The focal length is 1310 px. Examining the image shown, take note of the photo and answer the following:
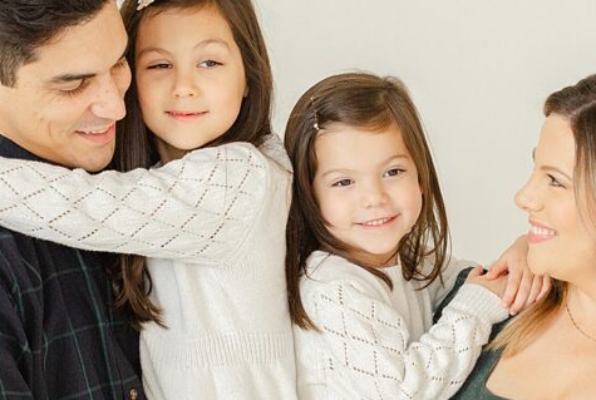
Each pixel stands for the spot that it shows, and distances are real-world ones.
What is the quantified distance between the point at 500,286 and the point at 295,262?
37cm

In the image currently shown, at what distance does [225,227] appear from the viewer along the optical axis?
2129mm

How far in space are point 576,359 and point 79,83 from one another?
92 cm

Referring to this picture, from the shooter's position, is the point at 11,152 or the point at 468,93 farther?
the point at 468,93

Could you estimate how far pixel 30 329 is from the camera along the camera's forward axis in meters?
2.01

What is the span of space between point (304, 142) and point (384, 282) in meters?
0.29

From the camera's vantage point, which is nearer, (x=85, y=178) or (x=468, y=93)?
(x=85, y=178)

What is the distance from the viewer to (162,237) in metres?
2.07

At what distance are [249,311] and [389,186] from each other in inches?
14.1

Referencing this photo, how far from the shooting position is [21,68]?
81.2 inches

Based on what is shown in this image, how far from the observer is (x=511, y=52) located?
3.51 metres

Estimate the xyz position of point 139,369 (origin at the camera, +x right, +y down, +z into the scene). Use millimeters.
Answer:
(-267, 286, 2212)

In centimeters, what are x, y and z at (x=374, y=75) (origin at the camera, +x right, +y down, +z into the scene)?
(14, -23, 240)

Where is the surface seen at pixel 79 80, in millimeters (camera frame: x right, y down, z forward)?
(-345, -188, 2094)

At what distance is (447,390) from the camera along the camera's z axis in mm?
2213

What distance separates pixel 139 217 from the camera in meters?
2.05

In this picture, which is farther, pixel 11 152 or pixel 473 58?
pixel 473 58

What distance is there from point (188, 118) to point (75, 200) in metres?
0.30

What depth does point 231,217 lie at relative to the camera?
2.14m

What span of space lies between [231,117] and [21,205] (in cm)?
46

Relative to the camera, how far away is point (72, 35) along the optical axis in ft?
6.74
